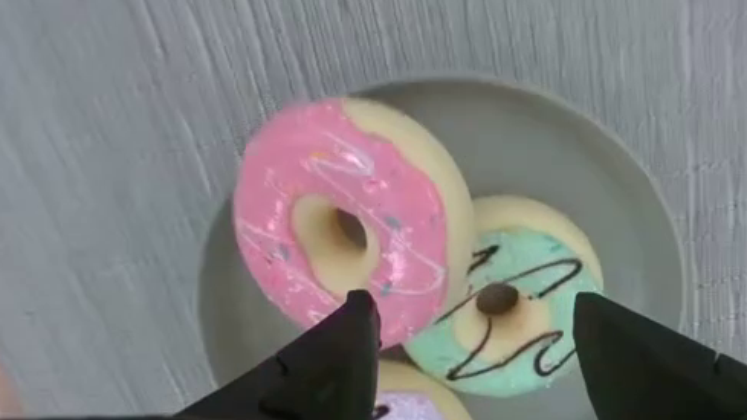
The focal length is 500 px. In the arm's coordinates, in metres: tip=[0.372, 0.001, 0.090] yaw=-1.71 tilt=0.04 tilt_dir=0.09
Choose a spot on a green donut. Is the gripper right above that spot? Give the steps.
Green donut: pixel (509, 307)
Spot straight below the gripper: (469, 251)
Gap right in the image: about 0.020 m
Gap up in the image: about -0.040 m
Image right, in the arm's axes = (cos(yaw), sin(yaw)) = (cos(-1.71), sin(-1.71)) = (-0.139, -0.990)
Image up, in the arm's axes = (-sin(yaw), cos(yaw)) = (0.990, -0.139)
Move = gap right * image right + gap up * image up = 0.020 * (-0.139, -0.990) + (-0.040) * (0.990, -0.139) = (-0.042, -0.014) m
Goal = tip + move = (0.372, 0.001) + (-0.042, -0.014) = (0.330, -0.013) m
Length of the move = sqrt((-0.042)^2 + (-0.014)^2) = 0.044 m
Lined up (within 0.02 m)? 0.044 >= 0.02, so no
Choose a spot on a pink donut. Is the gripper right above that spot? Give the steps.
Pink donut: pixel (347, 234)
Spot straight below the gripper: (469, 251)
Gap right in the image: about -0.037 m
Gap up in the image: about 0.002 m
Image right, in the arm's axes = (cos(yaw), sin(yaw)) = (cos(-1.71), sin(-1.71)) = (-0.139, -0.990)
Image up, in the arm's axes = (-sin(yaw), cos(yaw)) = (0.990, -0.139)
Move = gap right * image right + gap up * image up = -0.037 * (-0.139, -0.990) + 0.002 * (0.990, -0.139) = (0.007, 0.036) m
Goal = tip + move = (0.372, 0.001) + (0.007, 0.036) = (0.379, 0.037) m
Length of the move = sqrt(0.007^2 + 0.036^2) = 0.037 m
Lined up (within 0.02 m)? 0.037 >= 0.02, so no
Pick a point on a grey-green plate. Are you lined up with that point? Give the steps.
Grey-green plate: pixel (636, 239)
Spot straight below the gripper: (469, 251)
Gap right in the image: about 0.076 m
Gap up in the image: about -0.019 m (measured in the arm's xy plane; from this camera angle, the point appears above the landing spot)
Image right, in the arm's axes = (cos(yaw), sin(yaw)) = (cos(-1.71), sin(-1.71)) = (-0.139, -0.990)
Image up, in the arm's axes = (-sin(yaw), cos(yaw)) = (0.990, -0.139)
Move = gap right * image right + gap up * image up = 0.076 * (-0.139, -0.990) + (-0.019) * (0.990, -0.139) = (-0.029, -0.073) m
Goal = tip + move = (0.372, 0.001) + (-0.029, -0.073) = (0.343, -0.072) m
Length of the move = sqrt((-0.029)^2 + (-0.073)^2) = 0.079 m
Lined up (within 0.02 m)? 0.079 >= 0.02, so no
